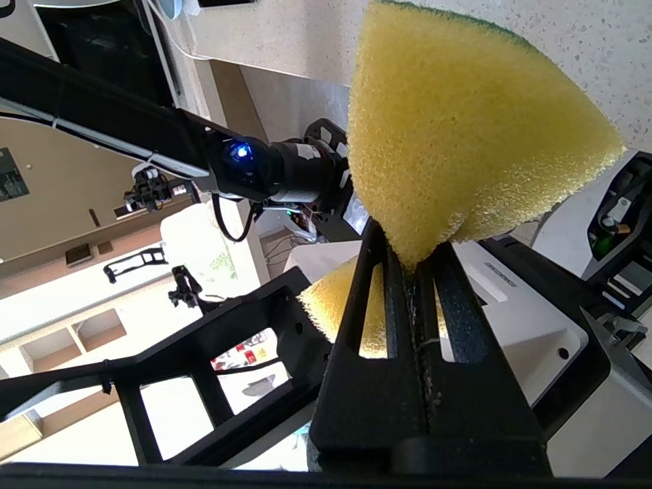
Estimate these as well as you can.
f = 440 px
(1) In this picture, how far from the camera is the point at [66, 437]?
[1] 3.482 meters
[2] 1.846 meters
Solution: 1
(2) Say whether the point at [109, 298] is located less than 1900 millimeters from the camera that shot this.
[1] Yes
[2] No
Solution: 2
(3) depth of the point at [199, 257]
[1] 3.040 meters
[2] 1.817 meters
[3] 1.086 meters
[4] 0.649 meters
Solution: 2
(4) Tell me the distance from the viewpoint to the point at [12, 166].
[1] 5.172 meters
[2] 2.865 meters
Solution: 2
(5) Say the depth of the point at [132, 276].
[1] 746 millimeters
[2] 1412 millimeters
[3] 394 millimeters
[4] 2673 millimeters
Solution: 4
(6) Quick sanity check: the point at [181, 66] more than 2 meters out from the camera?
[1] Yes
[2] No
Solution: 2
